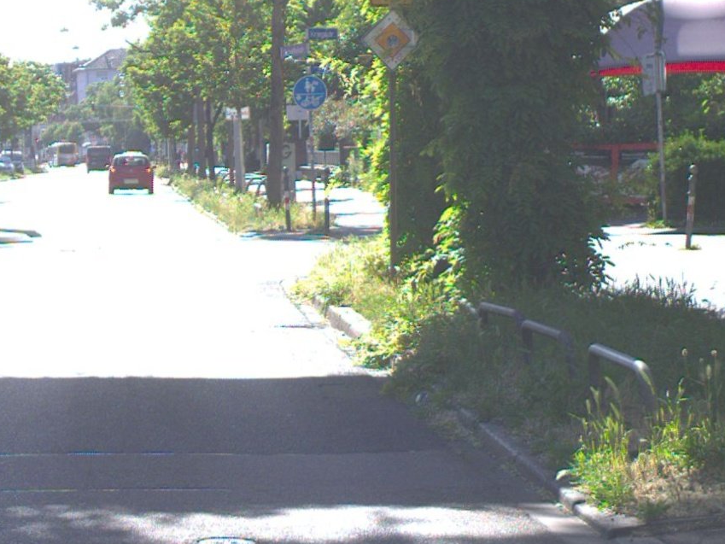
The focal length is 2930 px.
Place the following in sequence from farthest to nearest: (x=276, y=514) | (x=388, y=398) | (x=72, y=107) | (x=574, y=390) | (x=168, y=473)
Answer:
(x=72, y=107)
(x=388, y=398)
(x=574, y=390)
(x=168, y=473)
(x=276, y=514)

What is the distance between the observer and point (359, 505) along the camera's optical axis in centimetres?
1265

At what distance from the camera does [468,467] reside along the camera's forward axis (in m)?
14.1

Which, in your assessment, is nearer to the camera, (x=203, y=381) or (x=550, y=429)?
(x=550, y=429)

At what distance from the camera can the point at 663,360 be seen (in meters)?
16.0

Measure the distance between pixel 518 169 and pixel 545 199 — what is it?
0.31 m

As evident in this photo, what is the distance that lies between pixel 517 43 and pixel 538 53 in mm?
174

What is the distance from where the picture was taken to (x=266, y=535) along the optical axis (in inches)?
456

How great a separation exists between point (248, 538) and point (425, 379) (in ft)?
21.8

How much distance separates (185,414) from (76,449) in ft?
6.37

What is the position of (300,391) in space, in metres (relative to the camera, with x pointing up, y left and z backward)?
(-0.76, 0.40, -18.79)

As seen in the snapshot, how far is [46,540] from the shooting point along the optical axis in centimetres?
1143

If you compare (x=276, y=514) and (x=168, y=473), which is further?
(x=168, y=473)

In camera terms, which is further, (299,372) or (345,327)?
(345,327)

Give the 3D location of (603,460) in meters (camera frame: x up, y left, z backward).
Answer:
(-0.83, -1.07, -13.12)

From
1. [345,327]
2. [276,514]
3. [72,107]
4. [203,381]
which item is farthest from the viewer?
[72,107]

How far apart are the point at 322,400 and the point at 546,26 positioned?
4.51m

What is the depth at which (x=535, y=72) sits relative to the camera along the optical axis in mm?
21533

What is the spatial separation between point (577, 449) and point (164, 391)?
18.1 feet

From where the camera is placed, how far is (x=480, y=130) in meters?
21.8

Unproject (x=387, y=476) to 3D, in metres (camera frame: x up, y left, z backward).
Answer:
(-0.95, -0.12, -13.72)

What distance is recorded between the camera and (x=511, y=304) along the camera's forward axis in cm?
1997

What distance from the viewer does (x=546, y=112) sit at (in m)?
21.4
